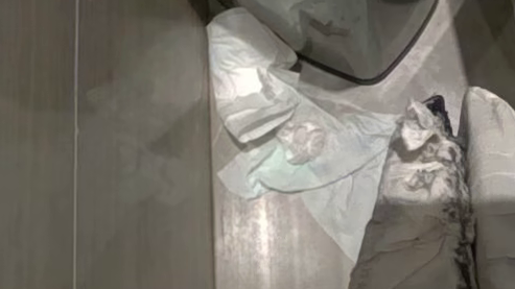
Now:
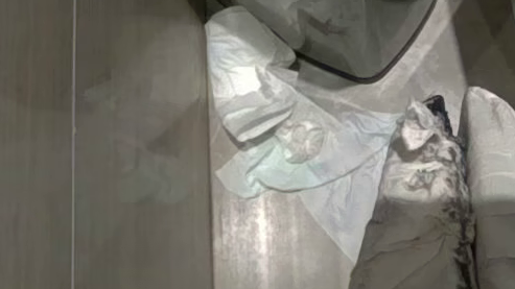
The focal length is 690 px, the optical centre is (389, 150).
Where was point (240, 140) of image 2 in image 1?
[242, 141]
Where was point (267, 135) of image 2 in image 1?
[269, 136]
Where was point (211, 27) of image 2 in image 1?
[213, 29]
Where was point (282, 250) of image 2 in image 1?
[283, 251]
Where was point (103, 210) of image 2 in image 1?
[105, 211]
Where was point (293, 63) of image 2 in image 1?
[294, 64]
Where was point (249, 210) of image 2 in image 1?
[250, 211]
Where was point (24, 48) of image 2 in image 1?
[27, 49]
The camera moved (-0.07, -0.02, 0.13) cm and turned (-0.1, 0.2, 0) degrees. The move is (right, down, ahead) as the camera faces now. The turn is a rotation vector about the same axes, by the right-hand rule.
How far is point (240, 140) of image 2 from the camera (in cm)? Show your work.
In image 1: (242, 141)
Lens distortion: small
With the camera's turn undone = (242, 141) rotated by (0.1, -0.2, 0) degrees = (239, 140)
Disparity in x = 239 − 240 = -1 px, too small to triangulate
Depth ≈ 68.6 cm
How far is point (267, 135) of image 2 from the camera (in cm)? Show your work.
In image 1: (269, 136)
Lens distortion: small
With the camera's turn undone = (269, 136) rotated by (0.1, -0.2, 0) degrees = (267, 135)
Disparity in x = 267 − 267 = 0 px, too small to triangulate
Depth ≈ 69.9 cm
